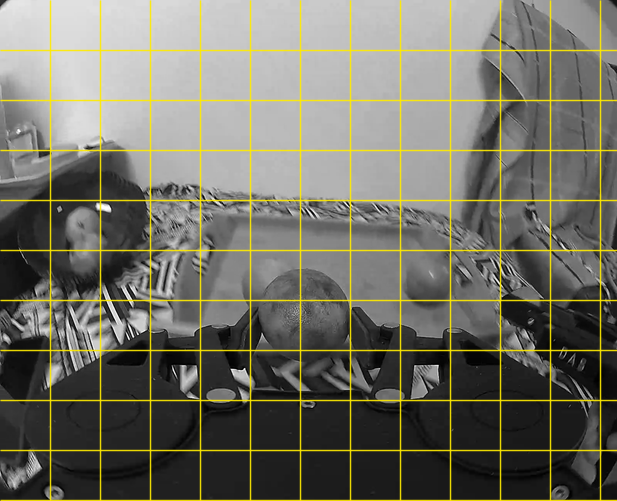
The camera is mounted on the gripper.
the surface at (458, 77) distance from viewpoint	22.5 inches
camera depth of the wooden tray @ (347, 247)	16.6 inches
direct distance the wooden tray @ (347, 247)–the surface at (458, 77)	22.1 inches
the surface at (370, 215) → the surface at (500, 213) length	14.0 inches
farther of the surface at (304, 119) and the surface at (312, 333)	the surface at (304, 119)
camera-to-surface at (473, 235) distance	23.2 inches
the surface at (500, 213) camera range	23.8 inches
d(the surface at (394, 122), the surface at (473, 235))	12.9 inches
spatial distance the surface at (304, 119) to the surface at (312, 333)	23.5 inches
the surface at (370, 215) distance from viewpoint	23.6 inches
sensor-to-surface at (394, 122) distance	25.0 inches
